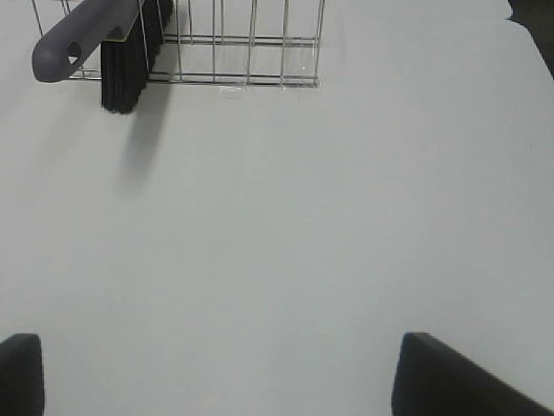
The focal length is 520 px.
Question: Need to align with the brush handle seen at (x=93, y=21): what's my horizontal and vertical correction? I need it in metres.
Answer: 0.091 to the left and 0.080 up

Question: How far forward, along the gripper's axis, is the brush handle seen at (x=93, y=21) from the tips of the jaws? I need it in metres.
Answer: 0.353

